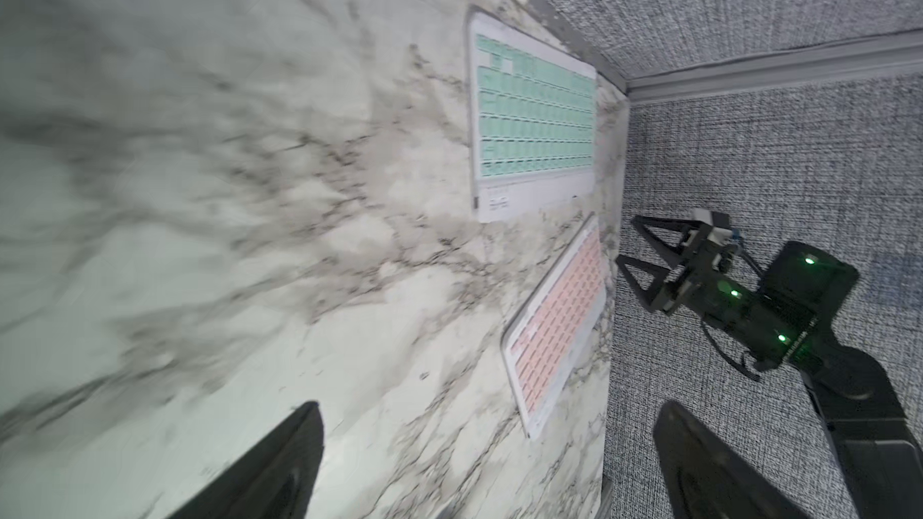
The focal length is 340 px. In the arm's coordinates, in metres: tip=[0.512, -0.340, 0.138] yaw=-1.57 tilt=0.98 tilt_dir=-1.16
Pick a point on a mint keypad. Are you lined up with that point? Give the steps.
Mint keypad: pixel (534, 127)
Spot straight below the gripper: (286, 316)
Error right in the picture ≈ 0.228 m
Error up in the picture ≈ 0.107 m
Picture right, in the arm's axes = (cos(yaw), sin(yaw)) = (cos(-1.57), sin(-1.57)) = (0.001, -1.000)
Picture up, in the arm's axes = (-sin(yaw), cos(yaw)) = (1.000, 0.001)
Move = error right × picture right + error up × picture up = 0.228 × (0.001, -1.000) + 0.107 × (1.000, 0.001) = (0.107, -0.228) m
Goal = tip + move = (0.512, -0.340) + (0.107, -0.228) = (0.619, -0.568) m
Length of the move = √(0.107² + (-0.228)²) = 0.252 m
Lined up (within 0.02 m)? 0.252 ≥ 0.02, so no
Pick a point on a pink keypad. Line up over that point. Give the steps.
Pink keypad: pixel (560, 321)
Spot straight below the gripper: (286, 316)
Error right in the picture ≈ 0.309 m
Error up in the picture ≈ -0.103 m
Picture right, in the arm's axes = (cos(yaw), sin(yaw)) = (cos(-1.57), sin(-1.57)) = (0.001, -1.000)
Picture up, in the arm's axes = (-sin(yaw), cos(yaw)) = (1.000, 0.001)
Move = error right × picture right + error up × picture up = 0.309 × (0.001, -1.000) + (-0.103) × (1.000, 0.001) = (-0.103, -0.309) m
Goal = tip + move = (0.512, -0.340) + (-0.103, -0.309) = (0.409, -0.649) m
Length of the move = √((-0.103)² + (-0.309)²) = 0.326 m
Lined up already (within 0.02 m)? 0.326 ≥ 0.02, so no
